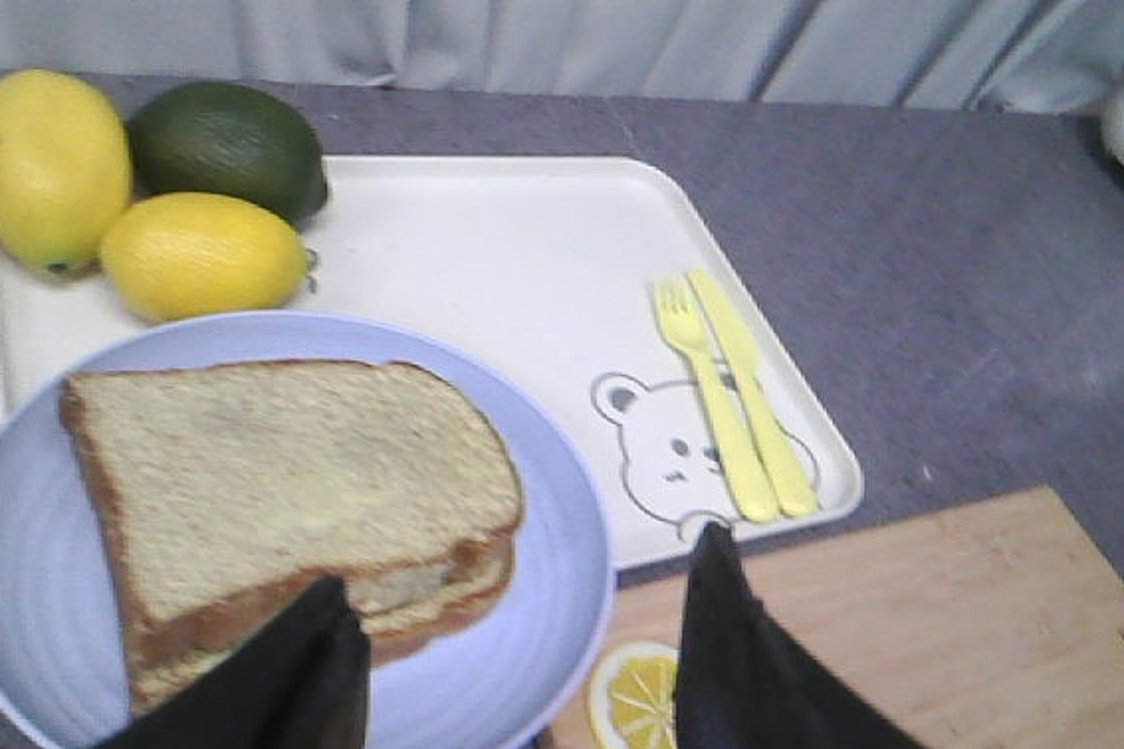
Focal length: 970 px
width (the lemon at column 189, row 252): 48mm
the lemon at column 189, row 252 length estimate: 78mm
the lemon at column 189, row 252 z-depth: 391mm
